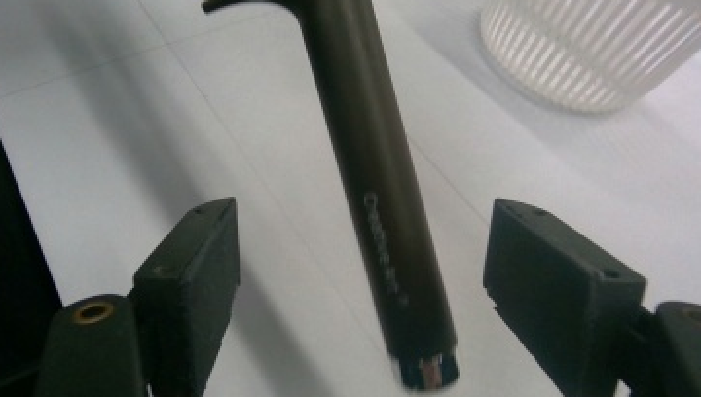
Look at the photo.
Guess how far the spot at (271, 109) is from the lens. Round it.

25 centimetres

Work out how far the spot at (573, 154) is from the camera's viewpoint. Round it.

27 centimetres

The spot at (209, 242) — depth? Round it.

8 centimetres

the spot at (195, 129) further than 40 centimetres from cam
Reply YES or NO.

NO

